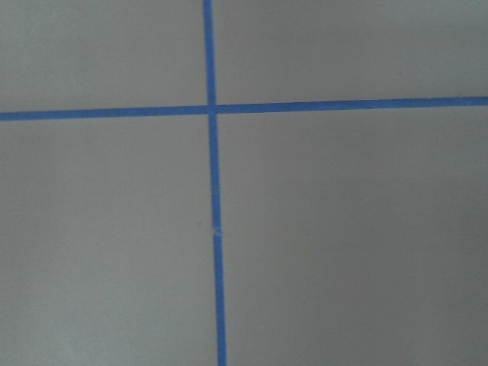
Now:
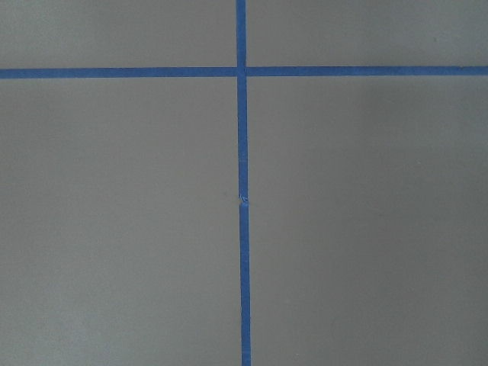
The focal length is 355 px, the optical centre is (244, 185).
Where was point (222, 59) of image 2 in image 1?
[194, 98]
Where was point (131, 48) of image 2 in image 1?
[111, 91]
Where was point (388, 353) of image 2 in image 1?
out of view
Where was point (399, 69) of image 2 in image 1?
[365, 102]
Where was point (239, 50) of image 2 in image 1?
[210, 90]
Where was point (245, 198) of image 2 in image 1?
[218, 228]
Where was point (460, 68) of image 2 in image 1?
[427, 99]
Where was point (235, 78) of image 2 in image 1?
[206, 115]
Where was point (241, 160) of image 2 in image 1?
[213, 192]
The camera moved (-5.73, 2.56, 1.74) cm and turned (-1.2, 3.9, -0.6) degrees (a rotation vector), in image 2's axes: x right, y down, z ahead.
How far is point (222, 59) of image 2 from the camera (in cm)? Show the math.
Match in image 1: (194, 98)
Lens distortion: small
With the camera's turn undone = (194, 98) rotated by (1.2, -3.9, 0.6) degrees = (170, 88)
Shift in x = 170 - 222 = -52 px
Pixels from centre = 170 - 244 = -74 px
Depth = (focal length * move right - pixels from centre * move ahead) / shift = (355 * (-5.73) - (-74) * 1.74) / (-52) = (-2034.15 - (-128.76)) / (-52) = -1905.39 / (-52) = 36.6 cm
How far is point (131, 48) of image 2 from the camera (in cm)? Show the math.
Match in image 1: (111, 91)
Lens distortion: small
With the camera's turn undone = (111, 91) rotated by (1.2, -3.9, 0.6) degrees = (83, 79)
Shift in x = 83 - 131 = -48 px
Pixels from centre = 83 - 244 = -161 px
Depth = (focal length * move right - pixels from centre * move ahead) / shift = (355 * (-5.73) - (-161) * 1.74) / (-48) = (-2034.15 - (-280.14)) / (-48) = -1754.01 / (-48) = 36.5 cm
